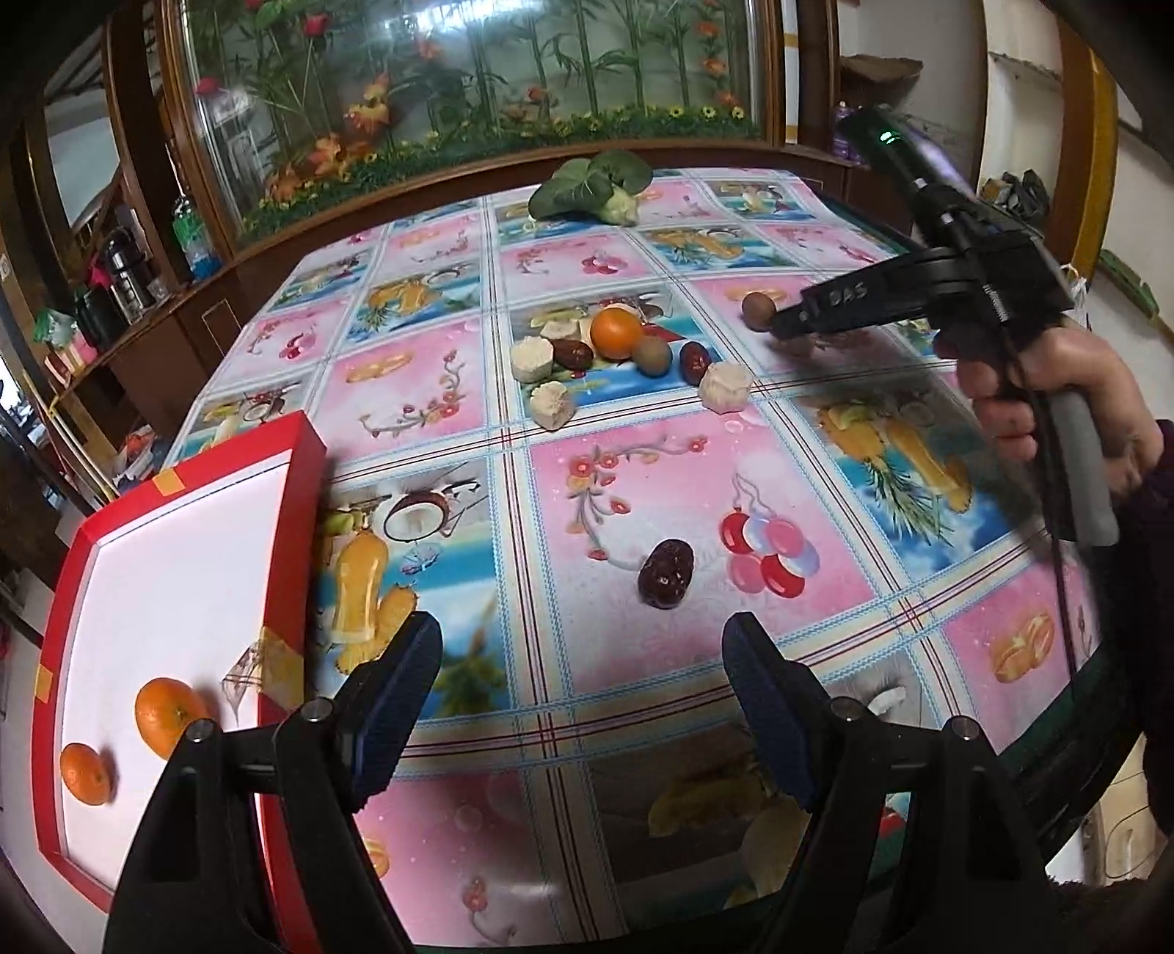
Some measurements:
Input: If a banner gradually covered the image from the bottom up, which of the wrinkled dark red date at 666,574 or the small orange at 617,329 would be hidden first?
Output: the wrinkled dark red date
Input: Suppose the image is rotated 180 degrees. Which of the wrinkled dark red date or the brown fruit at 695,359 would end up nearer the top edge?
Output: the wrinkled dark red date
